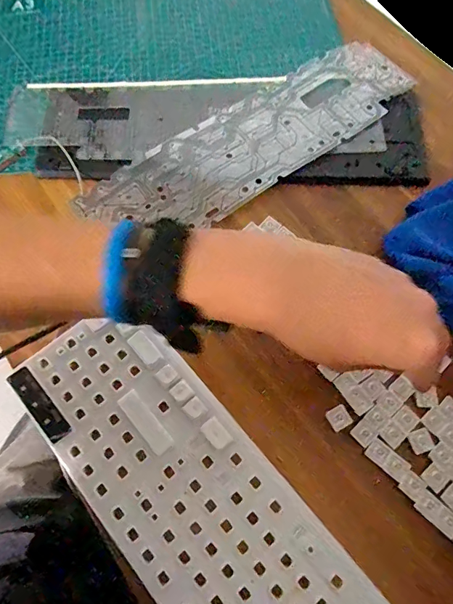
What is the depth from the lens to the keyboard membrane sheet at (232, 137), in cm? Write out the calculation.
Edge pixels: (112, 224), (389, 59)
Physical span across the line of sight ≈ 35.5 cm
Span in the image = sqrt((389 - 112)^2 + (224 - 59)^2) = 322 px
Focal length ≈ 410 px
Depth = focal length * physical span / span in the image = 410 * 35.5 / 322 = 45.2 cm
